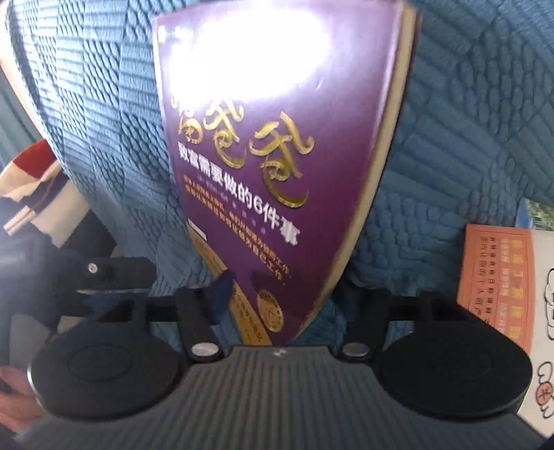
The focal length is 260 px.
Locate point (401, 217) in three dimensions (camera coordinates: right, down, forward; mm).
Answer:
(83, -2, 165)

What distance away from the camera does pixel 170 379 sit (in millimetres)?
43

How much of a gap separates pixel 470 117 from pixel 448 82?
0.028m

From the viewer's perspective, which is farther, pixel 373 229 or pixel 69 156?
pixel 69 156

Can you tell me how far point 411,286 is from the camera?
161 mm

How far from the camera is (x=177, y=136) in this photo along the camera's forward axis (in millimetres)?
132

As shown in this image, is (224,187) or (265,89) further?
(224,187)

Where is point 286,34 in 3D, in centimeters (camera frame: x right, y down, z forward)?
(0.1, -5.5, 6.2)

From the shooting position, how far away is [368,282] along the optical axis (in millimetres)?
179

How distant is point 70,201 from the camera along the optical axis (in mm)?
315

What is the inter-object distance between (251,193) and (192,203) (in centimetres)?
7.0

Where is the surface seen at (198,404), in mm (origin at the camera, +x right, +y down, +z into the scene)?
(-16, 36, 38)

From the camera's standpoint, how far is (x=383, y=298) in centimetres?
8.6

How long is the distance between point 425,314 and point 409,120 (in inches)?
4.21

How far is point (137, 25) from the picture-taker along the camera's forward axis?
0.422 ft

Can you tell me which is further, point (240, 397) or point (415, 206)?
point (415, 206)

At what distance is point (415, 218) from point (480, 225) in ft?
0.170

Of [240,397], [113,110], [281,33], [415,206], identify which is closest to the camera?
[240,397]

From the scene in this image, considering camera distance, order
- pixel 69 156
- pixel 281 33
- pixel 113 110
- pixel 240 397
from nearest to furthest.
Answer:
pixel 240 397, pixel 281 33, pixel 113 110, pixel 69 156

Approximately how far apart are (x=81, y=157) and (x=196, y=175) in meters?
0.243

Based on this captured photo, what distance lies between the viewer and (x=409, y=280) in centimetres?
16.4

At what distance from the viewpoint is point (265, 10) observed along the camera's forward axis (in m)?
0.061
